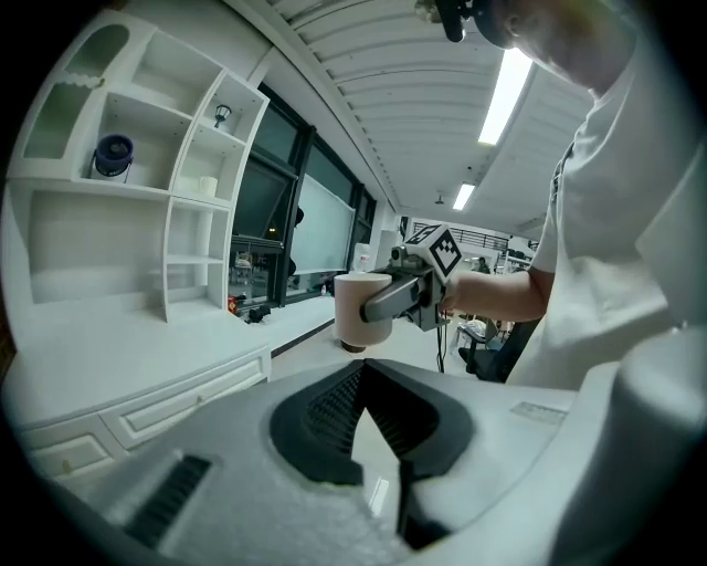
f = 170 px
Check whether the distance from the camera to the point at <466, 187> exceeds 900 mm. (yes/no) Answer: Yes
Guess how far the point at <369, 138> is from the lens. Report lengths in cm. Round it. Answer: 205 cm
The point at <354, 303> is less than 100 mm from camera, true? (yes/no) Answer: No
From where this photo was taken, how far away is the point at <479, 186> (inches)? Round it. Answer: 90 in
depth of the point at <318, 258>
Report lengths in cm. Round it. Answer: 248 cm
